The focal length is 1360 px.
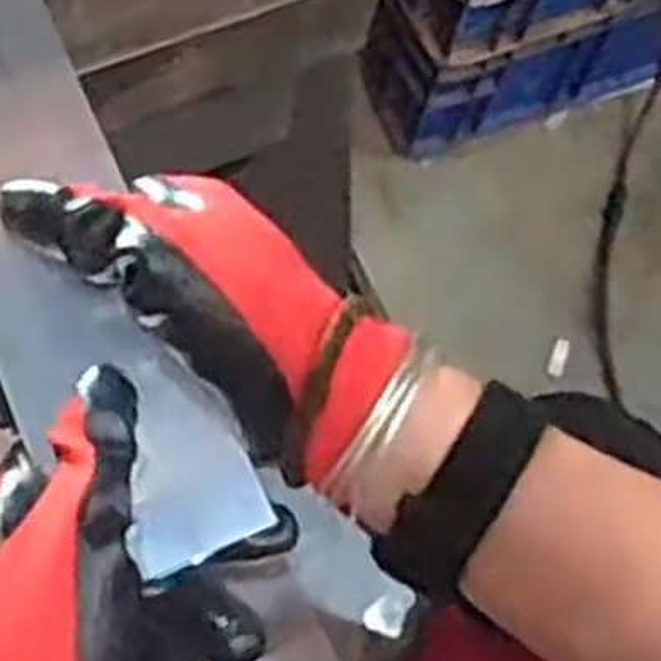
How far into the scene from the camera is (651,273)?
4.127 ft

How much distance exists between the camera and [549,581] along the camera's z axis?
404mm

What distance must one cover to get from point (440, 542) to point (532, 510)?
0.096ft

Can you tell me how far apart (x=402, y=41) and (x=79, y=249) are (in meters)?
0.827

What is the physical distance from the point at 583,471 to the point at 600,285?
0.893 m

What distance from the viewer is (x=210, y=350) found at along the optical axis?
0.413 metres

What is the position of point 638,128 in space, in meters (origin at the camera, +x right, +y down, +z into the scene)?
(0.297, -0.196, 1.321)

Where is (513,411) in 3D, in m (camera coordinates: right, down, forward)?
(0.054, 0.024, 0.412)

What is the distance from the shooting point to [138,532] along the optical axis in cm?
41.5

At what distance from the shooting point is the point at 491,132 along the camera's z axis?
131.3cm

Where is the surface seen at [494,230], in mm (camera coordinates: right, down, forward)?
(155, -95, 1291)

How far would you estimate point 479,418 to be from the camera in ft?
1.342

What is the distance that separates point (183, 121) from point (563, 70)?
0.686m

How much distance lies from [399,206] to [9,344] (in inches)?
34.52

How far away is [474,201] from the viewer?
1293 millimetres

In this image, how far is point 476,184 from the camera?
1.303 m

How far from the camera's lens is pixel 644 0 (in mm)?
1201
